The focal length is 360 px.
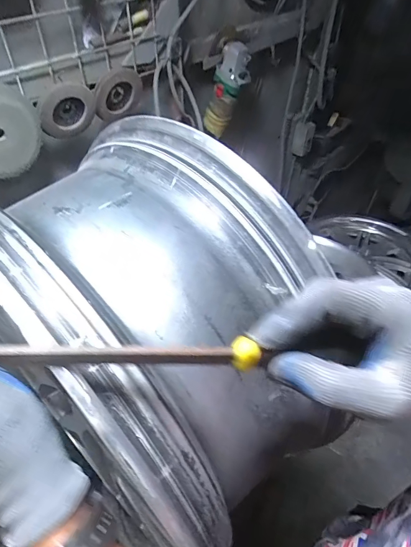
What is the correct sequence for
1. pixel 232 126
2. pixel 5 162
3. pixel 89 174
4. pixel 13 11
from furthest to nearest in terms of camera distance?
pixel 232 126 → pixel 5 162 → pixel 13 11 → pixel 89 174

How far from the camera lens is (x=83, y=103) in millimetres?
575

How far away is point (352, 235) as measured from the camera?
4.752 ft

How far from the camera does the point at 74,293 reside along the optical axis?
0.820 ft

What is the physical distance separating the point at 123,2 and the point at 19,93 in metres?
0.217

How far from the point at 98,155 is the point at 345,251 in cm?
84.5

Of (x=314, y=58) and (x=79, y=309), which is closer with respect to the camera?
(x=79, y=309)

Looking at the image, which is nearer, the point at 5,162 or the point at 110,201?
the point at 110,201

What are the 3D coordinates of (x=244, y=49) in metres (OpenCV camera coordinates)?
(0.076, -0.444, 0.766)

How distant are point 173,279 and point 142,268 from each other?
28 millimetres

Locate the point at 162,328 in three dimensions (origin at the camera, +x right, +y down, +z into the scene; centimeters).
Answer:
(-3.4, 4.4, 28.2)

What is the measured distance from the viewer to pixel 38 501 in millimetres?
183

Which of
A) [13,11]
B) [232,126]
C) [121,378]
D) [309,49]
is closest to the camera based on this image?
[121,378]

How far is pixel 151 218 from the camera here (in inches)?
12.96

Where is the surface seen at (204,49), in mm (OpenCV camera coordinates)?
(-3, -446, 765)

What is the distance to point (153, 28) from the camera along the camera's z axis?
0.630 meters

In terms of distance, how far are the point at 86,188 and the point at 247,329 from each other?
208 millimetres

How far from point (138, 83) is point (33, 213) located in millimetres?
397

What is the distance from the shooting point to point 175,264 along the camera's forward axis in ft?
1.008

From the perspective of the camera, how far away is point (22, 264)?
0.252m

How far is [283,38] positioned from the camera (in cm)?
89.6

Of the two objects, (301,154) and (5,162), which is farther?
(301,154)

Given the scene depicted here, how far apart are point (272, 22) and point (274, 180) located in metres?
0.536
